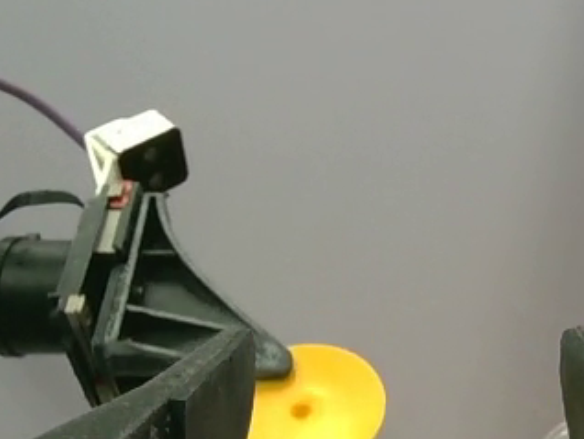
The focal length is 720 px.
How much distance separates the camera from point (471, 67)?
70.6cm

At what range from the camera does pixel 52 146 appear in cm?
68.2

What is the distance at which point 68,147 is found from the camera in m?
0.685

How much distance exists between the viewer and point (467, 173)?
2.378 feet

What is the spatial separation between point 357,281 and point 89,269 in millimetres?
420

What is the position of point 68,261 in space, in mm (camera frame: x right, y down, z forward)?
(-98, 19, 342)

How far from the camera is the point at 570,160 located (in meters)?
0.734

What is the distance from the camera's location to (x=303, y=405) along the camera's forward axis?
322mm

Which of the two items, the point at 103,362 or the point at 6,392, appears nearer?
the point at 103,362

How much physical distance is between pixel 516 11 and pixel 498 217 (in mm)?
207

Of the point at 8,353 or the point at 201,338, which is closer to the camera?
the point at 201,338

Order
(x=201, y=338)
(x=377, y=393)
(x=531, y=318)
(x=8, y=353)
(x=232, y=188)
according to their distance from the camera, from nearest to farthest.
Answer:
(x=377, y=393) → (x=201, y=338) → (x=8, y=353) → (x=232, y=188) → (x=531, y=318)

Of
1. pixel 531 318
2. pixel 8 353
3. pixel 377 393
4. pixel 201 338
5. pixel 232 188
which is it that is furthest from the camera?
pixel 531 318

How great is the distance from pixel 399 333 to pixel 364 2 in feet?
1.081

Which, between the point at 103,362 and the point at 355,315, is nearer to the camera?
the point at 103,362

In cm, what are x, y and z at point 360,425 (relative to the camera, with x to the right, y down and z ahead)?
(2.9, 8.8, 30.5)

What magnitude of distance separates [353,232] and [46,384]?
1.082ft

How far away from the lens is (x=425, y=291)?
740 millimetres

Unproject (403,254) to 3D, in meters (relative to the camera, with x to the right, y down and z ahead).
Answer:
(0.114, 0.035, 0.731)

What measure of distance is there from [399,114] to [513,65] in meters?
0.128

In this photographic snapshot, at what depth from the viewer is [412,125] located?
27.97 inches

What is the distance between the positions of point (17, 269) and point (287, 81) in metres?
0.390

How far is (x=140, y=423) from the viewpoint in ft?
0.316
